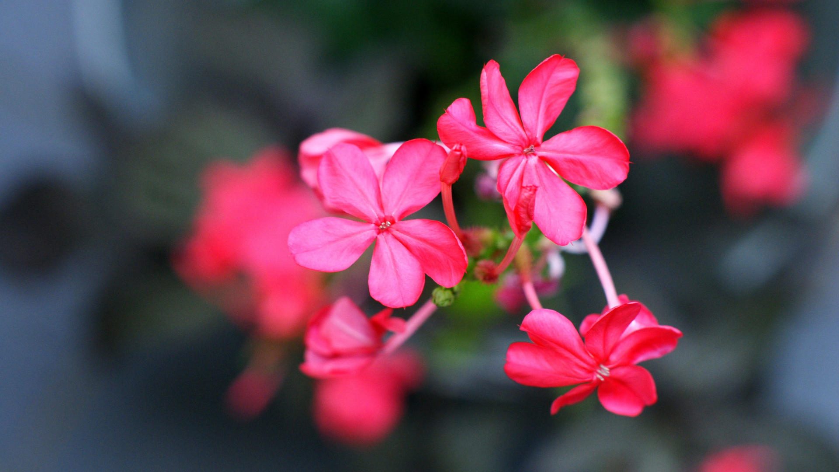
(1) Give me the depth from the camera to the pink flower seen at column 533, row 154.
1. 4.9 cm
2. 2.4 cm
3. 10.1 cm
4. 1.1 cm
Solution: 3.
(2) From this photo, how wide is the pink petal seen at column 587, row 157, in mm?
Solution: 9 mm
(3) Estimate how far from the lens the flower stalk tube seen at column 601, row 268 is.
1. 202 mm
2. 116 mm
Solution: 2.
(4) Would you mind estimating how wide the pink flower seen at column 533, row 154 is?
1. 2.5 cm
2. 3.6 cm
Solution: 1.
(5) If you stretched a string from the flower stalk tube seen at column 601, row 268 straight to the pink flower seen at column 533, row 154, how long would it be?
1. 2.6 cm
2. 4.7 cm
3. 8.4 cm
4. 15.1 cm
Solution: 1.
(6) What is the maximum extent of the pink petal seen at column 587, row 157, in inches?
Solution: 0.5 in
